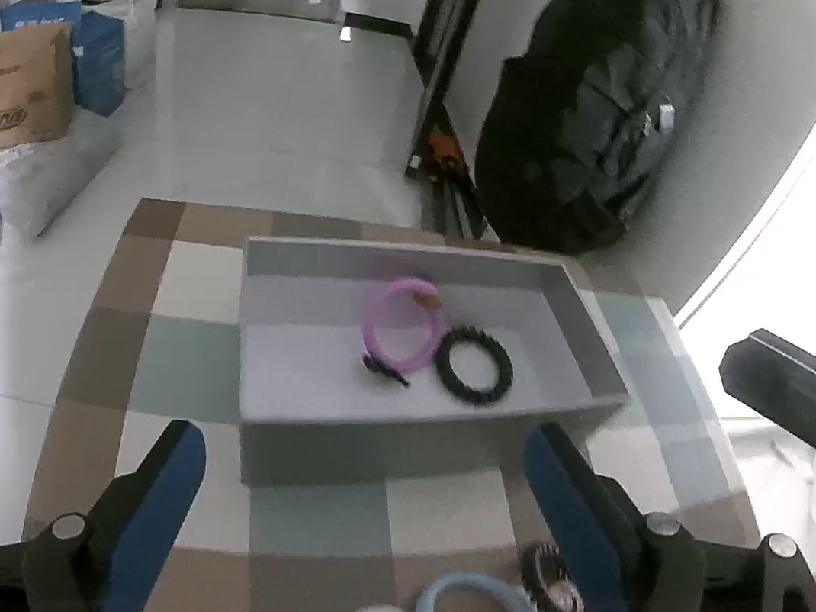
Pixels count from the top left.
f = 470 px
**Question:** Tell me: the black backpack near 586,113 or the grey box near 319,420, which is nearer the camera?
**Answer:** the grey box

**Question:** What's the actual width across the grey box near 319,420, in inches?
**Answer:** 4.5 inches

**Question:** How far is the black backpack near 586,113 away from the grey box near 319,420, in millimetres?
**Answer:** 455 millimetres

